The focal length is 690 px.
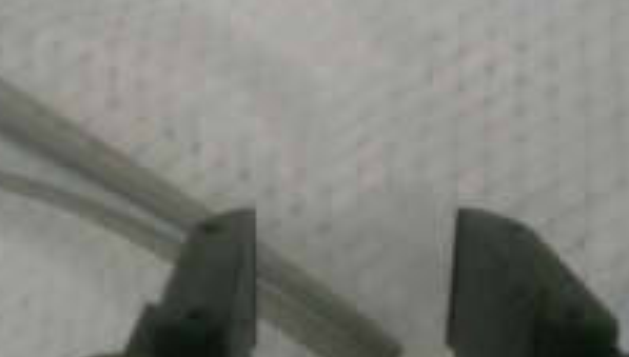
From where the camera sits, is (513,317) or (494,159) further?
(494,159)

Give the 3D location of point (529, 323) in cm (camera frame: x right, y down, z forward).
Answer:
(2.3, 1.6, 7.5)

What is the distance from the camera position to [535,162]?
14.4 cm

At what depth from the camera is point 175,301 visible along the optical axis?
7.9 cm

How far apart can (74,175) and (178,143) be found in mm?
26

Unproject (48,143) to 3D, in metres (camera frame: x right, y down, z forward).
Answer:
(-0.061, -0.008, 0.158)

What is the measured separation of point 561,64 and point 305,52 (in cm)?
5.3

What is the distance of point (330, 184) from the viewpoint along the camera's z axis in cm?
14.8

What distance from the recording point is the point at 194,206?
0.151 meters

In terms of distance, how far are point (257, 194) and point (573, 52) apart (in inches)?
2.81

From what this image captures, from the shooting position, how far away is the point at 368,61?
149 millimetres

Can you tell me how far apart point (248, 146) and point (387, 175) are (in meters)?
0.031

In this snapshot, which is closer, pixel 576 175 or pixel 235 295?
pixel 235 295

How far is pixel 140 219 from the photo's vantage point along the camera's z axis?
0.153 meters

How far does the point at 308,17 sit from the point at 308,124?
24 millimetres

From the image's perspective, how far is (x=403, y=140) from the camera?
0.482 feet

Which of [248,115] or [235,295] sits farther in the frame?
[248,115]

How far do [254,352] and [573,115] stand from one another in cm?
8.3

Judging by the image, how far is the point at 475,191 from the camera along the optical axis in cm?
14.5

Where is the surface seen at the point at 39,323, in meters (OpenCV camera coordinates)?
(-0.065, 0.034, 0.158)

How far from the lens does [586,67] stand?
142 millimetres
